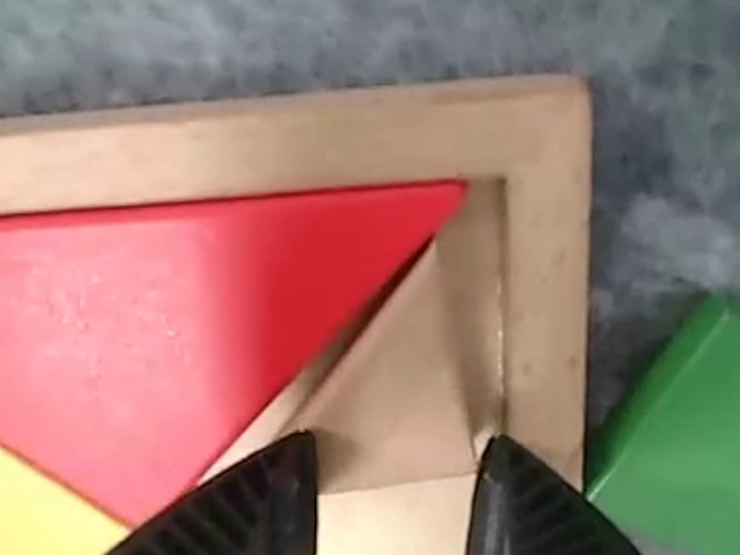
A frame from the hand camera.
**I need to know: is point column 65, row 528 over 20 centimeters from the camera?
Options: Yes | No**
No

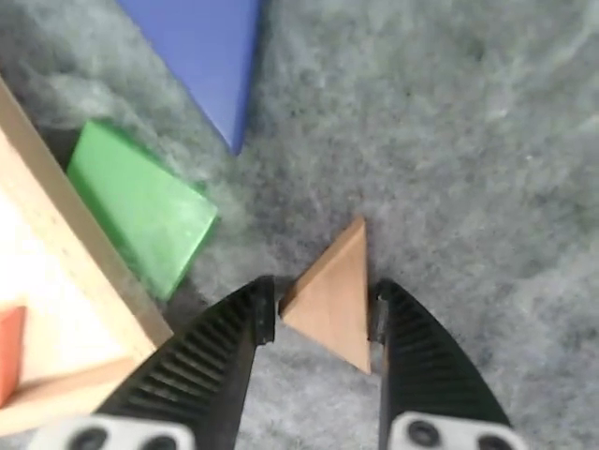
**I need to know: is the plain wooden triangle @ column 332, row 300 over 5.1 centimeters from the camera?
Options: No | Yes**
Yes

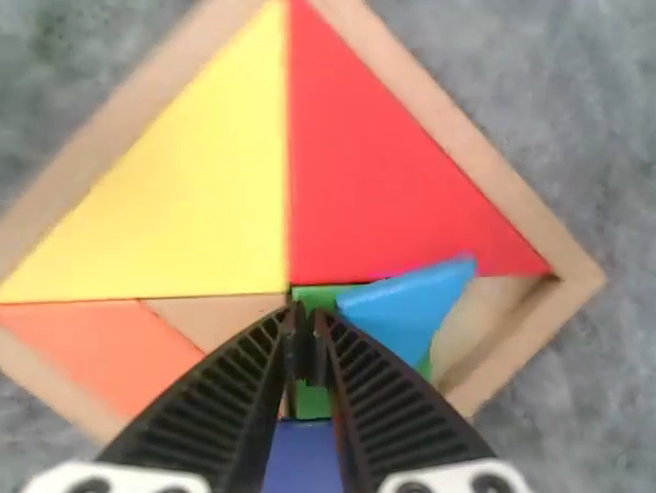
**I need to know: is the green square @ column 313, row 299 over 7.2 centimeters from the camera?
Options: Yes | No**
Yes

